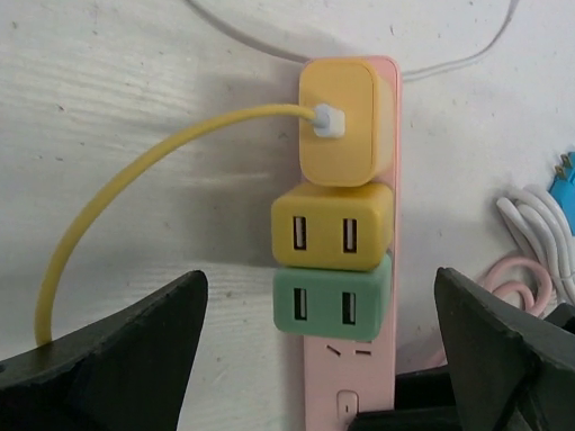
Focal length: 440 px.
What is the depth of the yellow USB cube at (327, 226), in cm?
16.0
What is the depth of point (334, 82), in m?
0.149
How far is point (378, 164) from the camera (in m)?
0.152
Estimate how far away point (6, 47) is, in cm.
14.1
